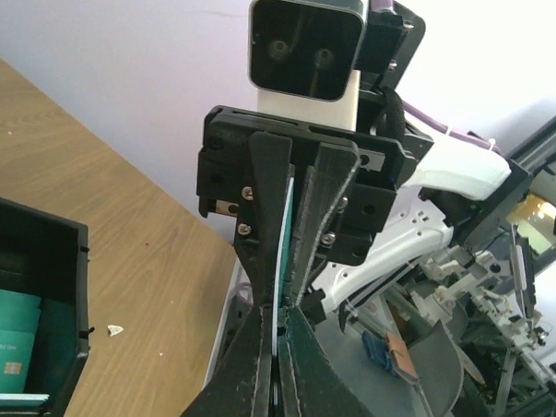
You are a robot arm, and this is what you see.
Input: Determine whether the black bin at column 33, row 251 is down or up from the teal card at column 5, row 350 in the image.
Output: up
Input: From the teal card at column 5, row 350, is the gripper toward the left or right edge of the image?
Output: right
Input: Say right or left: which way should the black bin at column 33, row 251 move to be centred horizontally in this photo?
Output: right
